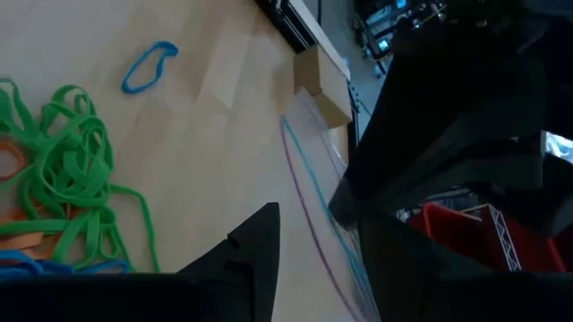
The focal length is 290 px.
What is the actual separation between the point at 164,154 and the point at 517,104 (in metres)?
0.24

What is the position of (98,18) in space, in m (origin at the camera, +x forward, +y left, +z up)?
(0.240, 0.159, 0.121)

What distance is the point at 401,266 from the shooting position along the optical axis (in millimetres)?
69

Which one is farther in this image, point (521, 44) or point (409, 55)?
point (409, 55)

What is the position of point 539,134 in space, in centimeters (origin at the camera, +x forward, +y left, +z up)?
(11.1, -9.6, 1.1)

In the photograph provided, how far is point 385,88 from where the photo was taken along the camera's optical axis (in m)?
0.12

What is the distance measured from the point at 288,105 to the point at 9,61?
331 mm

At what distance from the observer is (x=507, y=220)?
3.297 feet

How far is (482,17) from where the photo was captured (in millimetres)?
95

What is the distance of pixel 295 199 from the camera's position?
40.3 centimetres

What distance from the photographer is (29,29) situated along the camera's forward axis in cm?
19.6

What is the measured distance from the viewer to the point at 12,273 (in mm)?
144

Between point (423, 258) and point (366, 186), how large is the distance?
0.06m

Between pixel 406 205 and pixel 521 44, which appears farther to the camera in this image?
pixel 406 205

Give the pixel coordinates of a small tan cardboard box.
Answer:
(323, 85)

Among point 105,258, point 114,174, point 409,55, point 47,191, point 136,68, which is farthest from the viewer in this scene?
point 136,68

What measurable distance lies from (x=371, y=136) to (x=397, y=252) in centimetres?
6.2

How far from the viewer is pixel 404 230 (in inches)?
3.03
